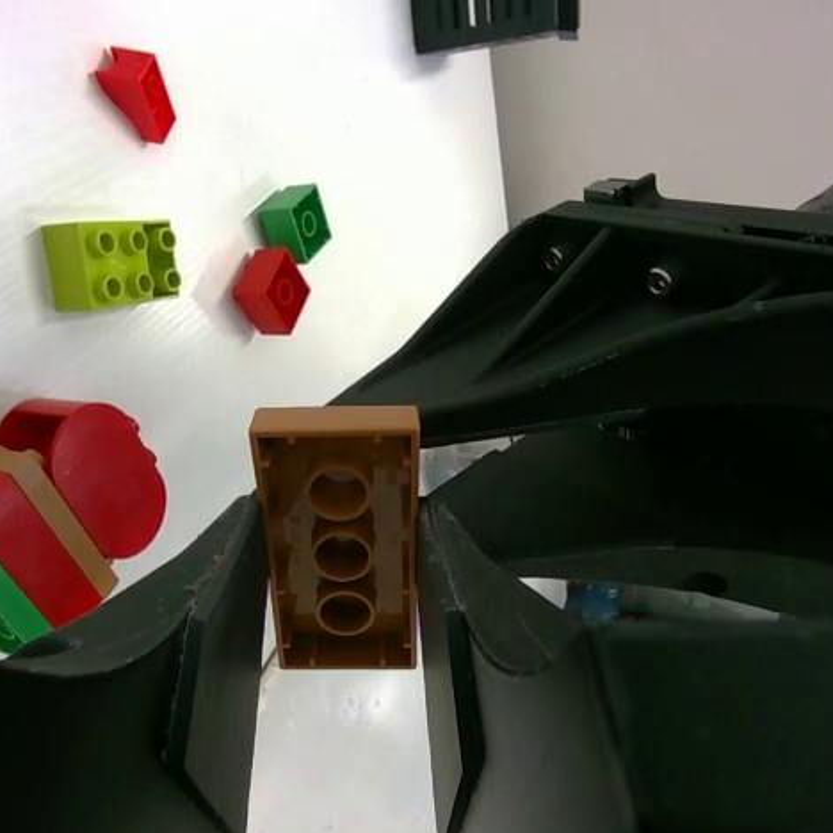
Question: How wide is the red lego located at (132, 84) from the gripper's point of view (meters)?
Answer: ~0.022 meters.

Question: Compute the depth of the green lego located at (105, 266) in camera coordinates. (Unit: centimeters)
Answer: ~25.6 centimeters.

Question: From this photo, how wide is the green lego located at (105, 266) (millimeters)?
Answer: ~29 millimeters.

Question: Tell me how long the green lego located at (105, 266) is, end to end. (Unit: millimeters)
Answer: ~49 millimeters.

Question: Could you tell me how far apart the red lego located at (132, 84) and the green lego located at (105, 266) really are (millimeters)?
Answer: ~73 millimeters.

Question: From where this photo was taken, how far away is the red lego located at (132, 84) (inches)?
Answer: ~10.5 inches.

